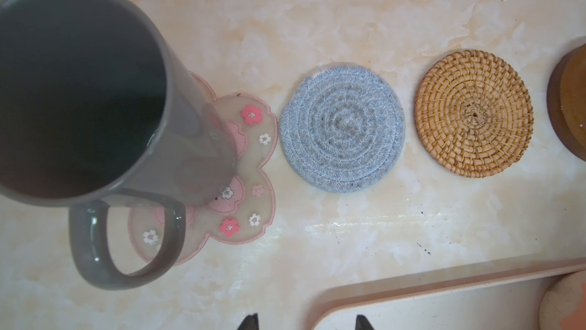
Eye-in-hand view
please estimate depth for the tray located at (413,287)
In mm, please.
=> The camera is 202 millimeters from the tray located at (413,287).
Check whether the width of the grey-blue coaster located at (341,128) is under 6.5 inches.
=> Yes
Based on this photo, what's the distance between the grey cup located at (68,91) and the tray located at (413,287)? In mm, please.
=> 259 millimeters or so.
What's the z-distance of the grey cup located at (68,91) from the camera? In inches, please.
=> About 4.8 inches.
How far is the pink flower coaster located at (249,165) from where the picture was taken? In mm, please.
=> Somewhere near 205 millimeters.
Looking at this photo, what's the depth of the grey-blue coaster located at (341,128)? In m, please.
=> Close to 0.205 meters.
